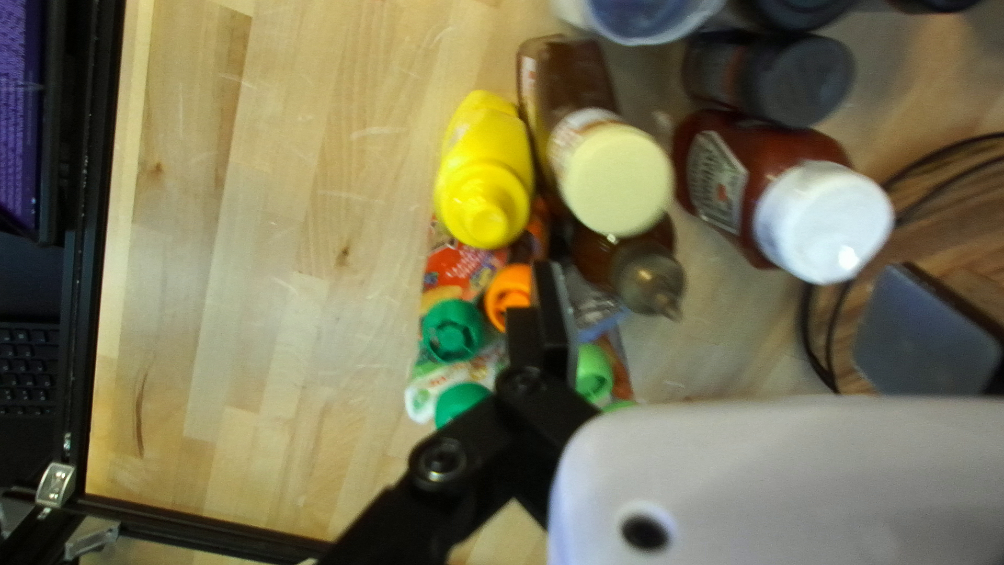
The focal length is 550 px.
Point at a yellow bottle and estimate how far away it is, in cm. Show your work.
Pixel: (482, 173)
Edge pixels: (442, 162), (533, 178)
Size in pixels = sqrt((533 - 442)**2 + (178 - 162)**2) = 92 px
Physical size ~ 4.5 cm
Distance from the camera = focal length * physical size / size in pixels = 550 * 4.5 / 92 = 26.9 cm
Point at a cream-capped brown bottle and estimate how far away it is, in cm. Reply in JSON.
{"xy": [611, 178], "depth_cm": 18.0}
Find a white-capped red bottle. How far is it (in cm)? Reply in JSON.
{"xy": [822, 219], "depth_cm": 24.5}
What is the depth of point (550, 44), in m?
0.248
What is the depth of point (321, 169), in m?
0.377
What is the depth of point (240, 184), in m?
0.380
